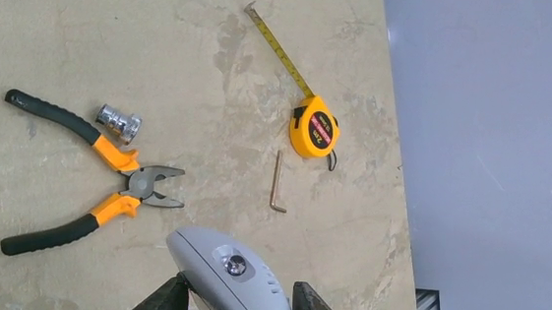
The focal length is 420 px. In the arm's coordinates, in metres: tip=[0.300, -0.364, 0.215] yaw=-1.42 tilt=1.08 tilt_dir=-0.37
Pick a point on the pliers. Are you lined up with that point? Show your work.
Pliers: pixel (122, 203)
Where the gripper would land if lowered straight down: (57, 259)
Offset right in the picture ≈ 0.039 m
Offset up in the picture ≈ 0.041 m
Picture right, in the arm's axes = (cos(yaw), sin(yaw)) = (cos(-1.42), sin(-1.42)) = (0.150, -0.989)
Picture up, in the arm's axes = (-sin(yaw), cos(yaw)) = (0.989, 0.150)
Move = offset right × picture right + offset up × picture up = 0.039 × (0.150, -0.989) + 0.041 × (0.989, 0.150) = (0.046, -0.032) m
Goal = tip + move = (0.300, -0.364) + (0.046, -0.032) = (0.346, -0.396) m
Length of the move = √(0.046² + (-0.032)²) = 0.056 m
Lined up (within 0.02 m)? 0.056 ≥ 0.02, so no
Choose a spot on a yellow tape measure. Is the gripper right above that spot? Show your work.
Yellow tape measure: pixel (313, 126)
Where the gripper would land if lowered straight down: (57, 259)
Offset right in the picture ≈ 0.242 m
Offset up in the picture ≈ 0.131 m
Picture right, in the arm's axes = (cos(yaw), sin(yaw)) = (cos(-1.42), sin(-1.42)) = (0.150, -0.989)
Picture up, in the arm's axes = (-sin(yaw), cos(yaw)) = (0.989, 0.150)
Move = offset right × picture right + offset up × picture up = 0.242 × (0.150, -0.989) + 0.131 × (0.989, 0.150) = (0.166, -0.220) m
Goal = tip + move = (0.300, -0.364) + (0.166, -0.220) = (0.466, -0.584) m
Length of the move = √(0.166² + (-0.220)²) = 0.276 m
Lined up (within 0.02 m)? 0.276 ≥ 0.02, so no
